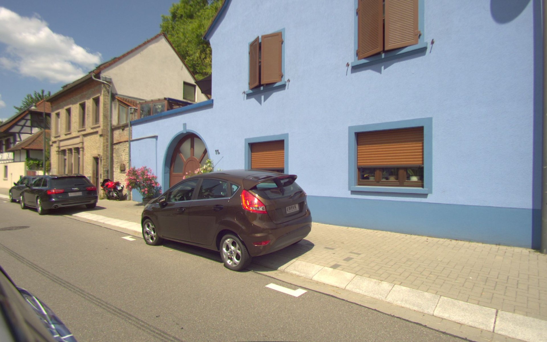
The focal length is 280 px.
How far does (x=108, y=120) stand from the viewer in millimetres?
16317

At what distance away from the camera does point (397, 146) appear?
631 centimetres

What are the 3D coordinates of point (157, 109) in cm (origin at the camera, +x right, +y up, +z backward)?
(-530, 280, -1348)

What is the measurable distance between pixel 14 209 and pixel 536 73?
59.4 ft

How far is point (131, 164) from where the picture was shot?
47.9 ft

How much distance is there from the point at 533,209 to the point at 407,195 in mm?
1941

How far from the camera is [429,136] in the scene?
5.74 meters

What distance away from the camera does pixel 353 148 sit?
679cm

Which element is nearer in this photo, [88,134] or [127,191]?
[127,191]

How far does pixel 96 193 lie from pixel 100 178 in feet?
18.5

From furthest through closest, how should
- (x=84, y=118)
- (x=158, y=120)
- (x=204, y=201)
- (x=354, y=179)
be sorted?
1. (x=84, y=118)
2. (x=158, y=120)
3. (x=354, y=179)
4. (x=204, y=201)

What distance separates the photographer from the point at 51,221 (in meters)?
9.03

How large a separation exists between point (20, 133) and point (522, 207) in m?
37.0

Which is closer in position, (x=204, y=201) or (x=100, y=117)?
(x=204, y=201)

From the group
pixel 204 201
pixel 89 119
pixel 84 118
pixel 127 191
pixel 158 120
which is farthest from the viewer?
pixel 84 118

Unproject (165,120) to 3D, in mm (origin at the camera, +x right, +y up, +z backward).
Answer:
(-4602, 2114, -12555)

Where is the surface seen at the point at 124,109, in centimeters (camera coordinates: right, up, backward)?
(-826, 339, -1627)

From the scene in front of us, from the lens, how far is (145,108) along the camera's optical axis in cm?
1433

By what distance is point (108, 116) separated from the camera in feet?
53.5

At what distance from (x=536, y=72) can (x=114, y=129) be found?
57.7ft

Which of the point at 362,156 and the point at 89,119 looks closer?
the point at 362,156

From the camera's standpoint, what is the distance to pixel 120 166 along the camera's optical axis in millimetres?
15546

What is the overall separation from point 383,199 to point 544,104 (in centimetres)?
306
